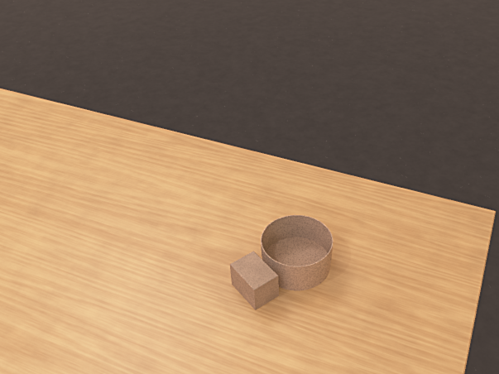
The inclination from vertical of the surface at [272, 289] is 0 deg.
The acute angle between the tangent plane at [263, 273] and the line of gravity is 90 deg.
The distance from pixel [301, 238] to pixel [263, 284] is 17 centimetres.
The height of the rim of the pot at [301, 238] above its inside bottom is 5 centimetres.
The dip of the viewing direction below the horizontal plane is 40 deg.
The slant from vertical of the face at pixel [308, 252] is 90 deg.
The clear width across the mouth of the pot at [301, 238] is 12 centimetres.
